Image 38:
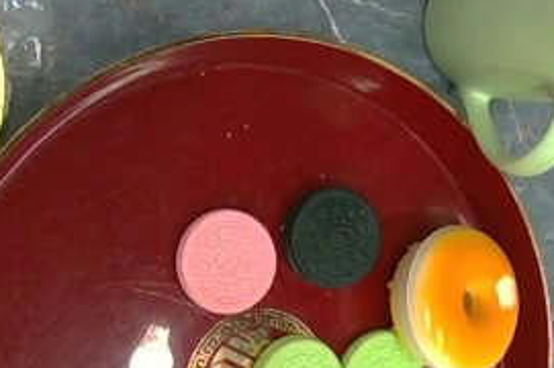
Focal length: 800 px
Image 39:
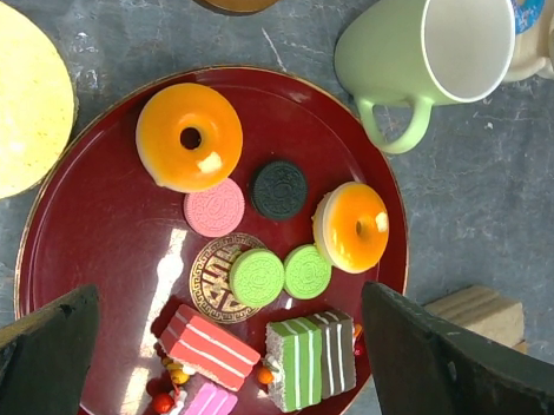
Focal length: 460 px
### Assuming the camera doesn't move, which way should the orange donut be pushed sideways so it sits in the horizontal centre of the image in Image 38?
left

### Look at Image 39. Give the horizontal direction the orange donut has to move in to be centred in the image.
right

